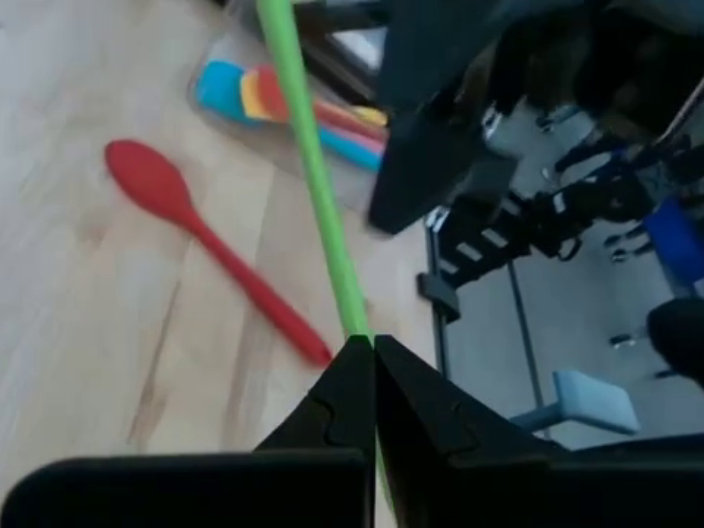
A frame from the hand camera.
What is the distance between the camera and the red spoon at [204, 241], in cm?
30.1
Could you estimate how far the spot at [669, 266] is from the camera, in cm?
340.2
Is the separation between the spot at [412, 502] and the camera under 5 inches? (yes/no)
yes
